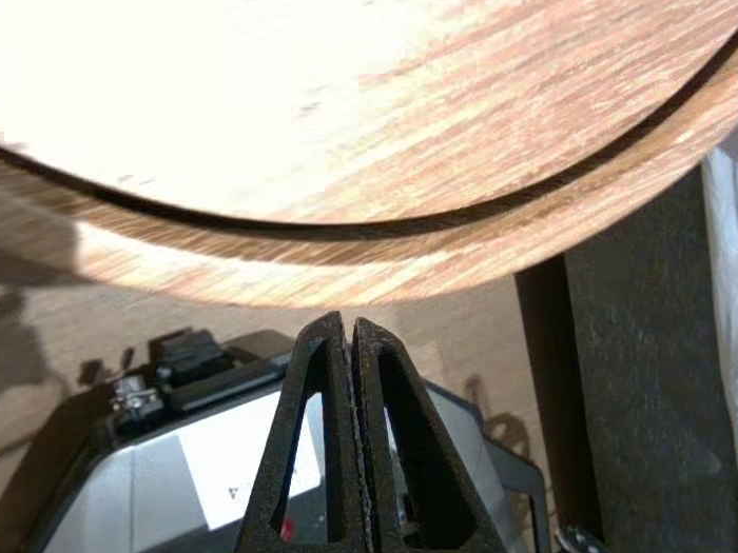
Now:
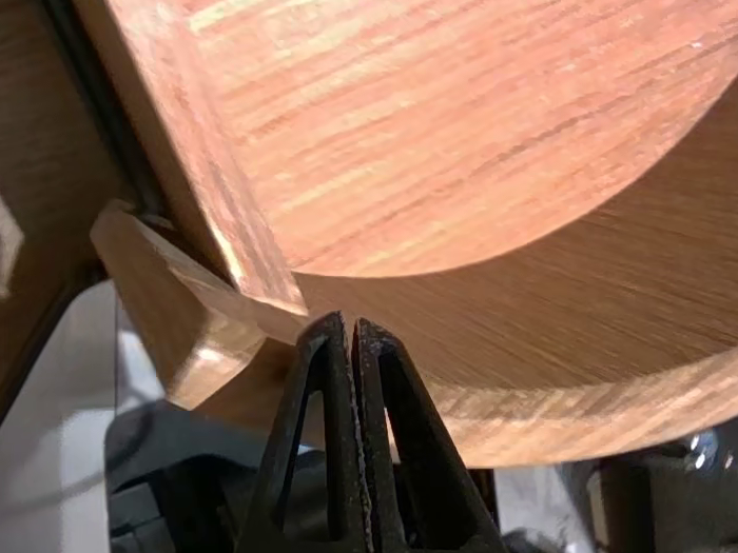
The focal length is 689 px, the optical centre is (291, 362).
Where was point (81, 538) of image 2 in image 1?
out of view
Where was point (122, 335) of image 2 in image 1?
[136, 495]
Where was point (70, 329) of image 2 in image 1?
[93, 488]
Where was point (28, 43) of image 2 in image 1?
hidden
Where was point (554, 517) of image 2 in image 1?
out of view
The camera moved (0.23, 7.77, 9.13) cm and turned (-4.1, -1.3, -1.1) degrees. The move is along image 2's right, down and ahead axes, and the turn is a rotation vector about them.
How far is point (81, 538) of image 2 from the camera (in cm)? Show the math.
Same point in image 1: out of view, so can't triangulate
Estimated depth ≈ 51.2 cm
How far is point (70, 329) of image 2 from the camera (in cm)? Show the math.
Same point in image 1: (93, 488)
Lens distortion: small
With the camera's turn undone = (93, 488) rotated by (4.1, 1.3, 1.1) degrees = (110, 433)
Parallax in y = 433 - 329 = 104 px
Pixels from centre = 433 - 362 = 71 px
Depth = (focal length · move down - pixels from centre · move ahead) / parallax = (689 · 7.77 - 71 · 9.13) / 104 = (5353.53 - 648.23) / 104 = 4705.3 / 104 = 45.2 cm
